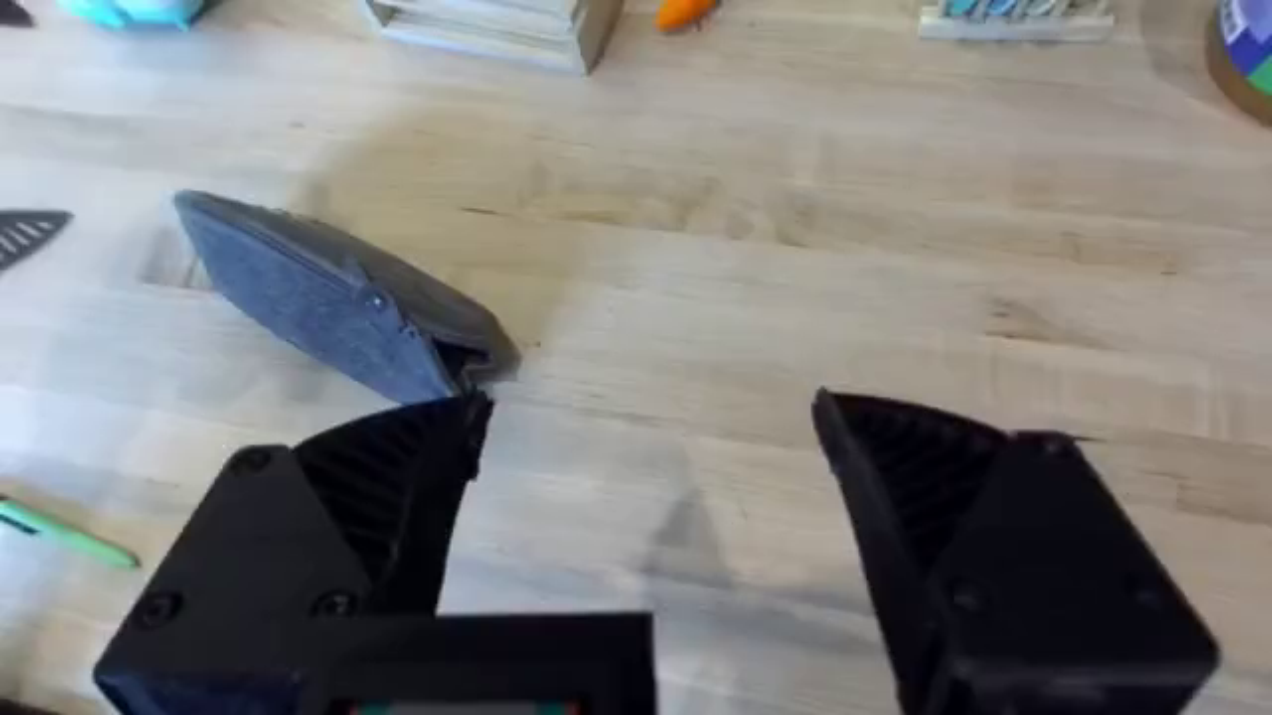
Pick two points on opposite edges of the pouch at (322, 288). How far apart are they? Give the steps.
Physical span: about 22.4 cm
Endpoints: (175, 207), (488, 380)
Apparent span = sqrt((488 - 175)^2 + (380 - 207)^2) = 358 px
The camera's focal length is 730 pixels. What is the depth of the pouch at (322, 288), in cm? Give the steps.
Distance = focal length * physical span / apparent span = 730 * 22.4 / 358 = 45.7 cm
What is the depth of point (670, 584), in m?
0.44
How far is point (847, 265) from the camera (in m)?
0.48
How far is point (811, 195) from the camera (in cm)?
50.2
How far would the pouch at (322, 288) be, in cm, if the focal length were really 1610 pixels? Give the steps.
Distance = focal length * physical span / apparent span = 1610 * 22.4 / 358 = 100.7 cm
